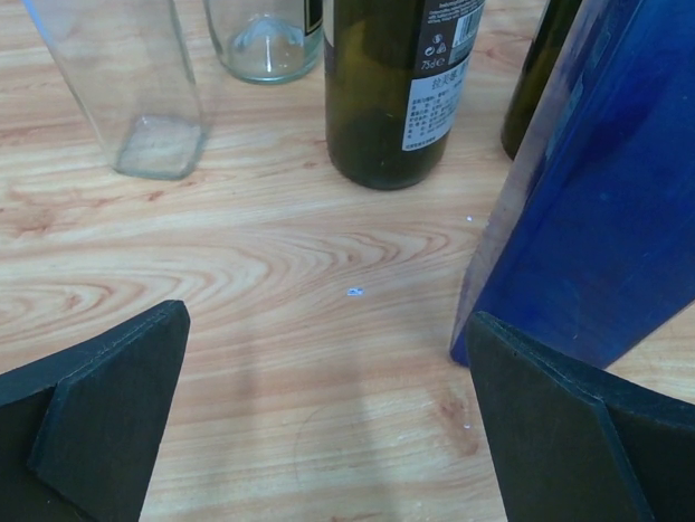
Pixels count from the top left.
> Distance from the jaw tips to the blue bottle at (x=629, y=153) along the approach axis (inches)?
0.5 in.
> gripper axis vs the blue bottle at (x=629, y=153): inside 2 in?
No.
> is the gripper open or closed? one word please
open
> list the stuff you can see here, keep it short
clear glass containers, dark green bottles, a blue object, gripper jaws, a wooden table
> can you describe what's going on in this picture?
two dark gripper jaws reach in from the bottom corners over a table with a light wood-grain surface. several glass items stand around the far side, and a big shiny blue object leans in from the right. nothing is between the jaws except bare tabletop.
